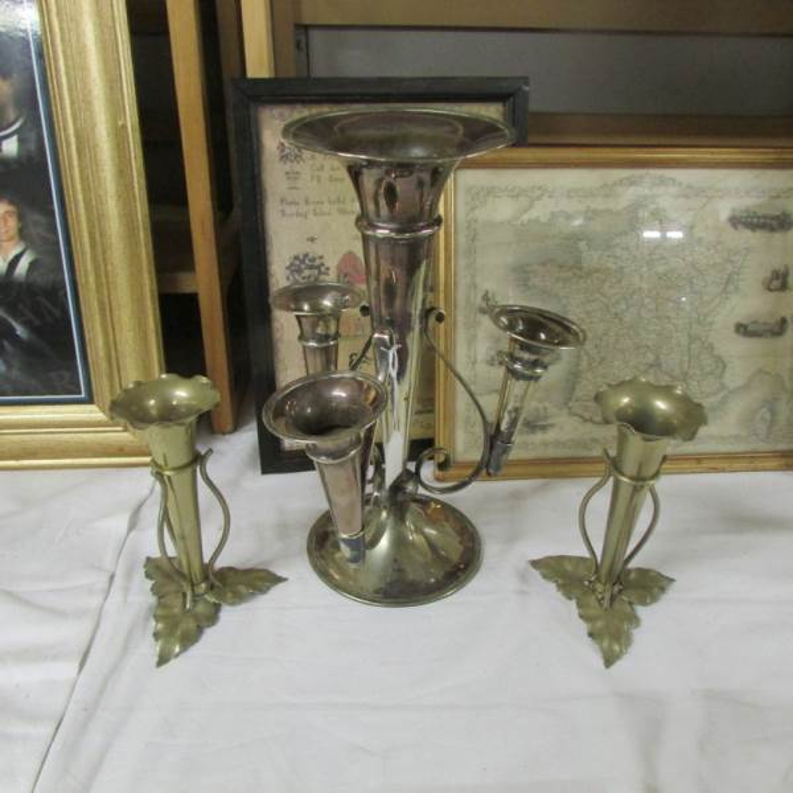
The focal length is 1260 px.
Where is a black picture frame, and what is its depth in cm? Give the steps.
Location: (253, 192)
Endpoints: (261, 465), (387, 81)
Span in pixels = sqrt((387 - 261)^2 + (465 - 81)^2) = 404 px
Physical span ≈ 35.4 cm
Distance = focal length * physical span / span in pixels = 1260 * 35.4 / 404 = 110.4 cm
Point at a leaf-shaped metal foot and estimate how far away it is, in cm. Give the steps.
Location: (592, 605)
Endpoints: (534, 559), (639, 620)
Span in pixels = sqrt((639 - 534)^2 + (620 - 559)^2) = 121 px
Physical span ≈ 9.9 cm
Distance = focal length * physical span / span in pixels = 1260 * 9.9 / 121 = 103.1 cm
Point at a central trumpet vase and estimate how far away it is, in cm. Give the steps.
Location: (394, 291)
Endpoints: (398, 109), (398, 604)
Span in pixels = 604 - 109 = 495 px
Physical span ≈ 37.9 cm
Distance = focal length * physical span / span in pixels = 1260 * 37.9 / 495 = 96.5 cm
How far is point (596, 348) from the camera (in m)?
1.172
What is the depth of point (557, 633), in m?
1.008
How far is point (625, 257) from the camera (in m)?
1.148
